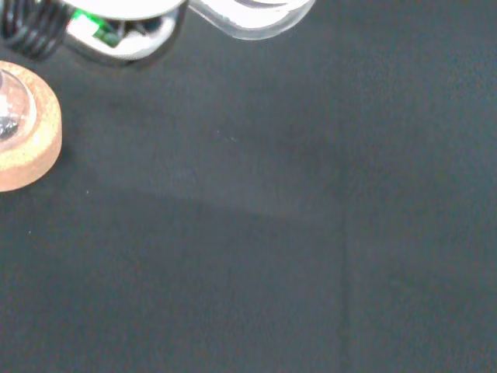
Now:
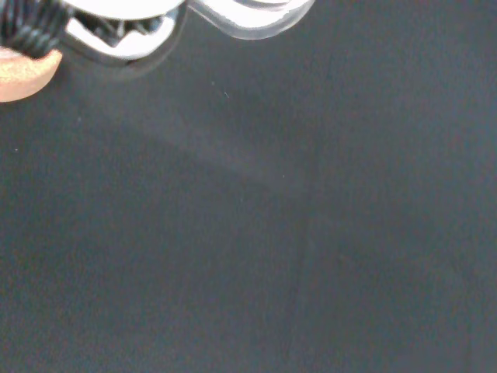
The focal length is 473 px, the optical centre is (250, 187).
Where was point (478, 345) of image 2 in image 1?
out of view
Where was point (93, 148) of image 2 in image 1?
[104, 217]
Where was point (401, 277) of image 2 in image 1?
[473, 294]
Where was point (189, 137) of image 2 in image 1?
[200, 188]
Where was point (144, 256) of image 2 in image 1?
[170, 315]
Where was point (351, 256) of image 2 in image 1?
[405, 281]
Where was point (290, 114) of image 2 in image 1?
[304, 145]
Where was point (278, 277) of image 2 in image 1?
[323, 317]
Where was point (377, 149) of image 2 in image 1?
[411, 161]
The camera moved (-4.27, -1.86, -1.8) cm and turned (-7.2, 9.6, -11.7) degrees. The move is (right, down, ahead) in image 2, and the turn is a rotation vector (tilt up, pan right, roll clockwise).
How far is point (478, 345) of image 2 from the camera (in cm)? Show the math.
In image 1: out of view, so can't triangulate
Estimated depth ~ 48.2 cm
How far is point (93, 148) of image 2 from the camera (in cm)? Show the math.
In image 1: (104, 217)
Lens distortion: small
Corrected for the turn = (104, 217) rotated by (7.2, -9.6, 11.7) degrees = (14, 117)
Disparity in x = 14 - 93 = -79 px
Pixels from centre = 14 - 250 = -236 px
Depth = (focal length * move right - pixels from centre * move ahead) / disparity = (473 * (-4.27) - (-236) * (-1.8)) / (-79) = (-2019.71 - 424.8) / (-79) = -2444.51 / (-79) = 30.9 cm
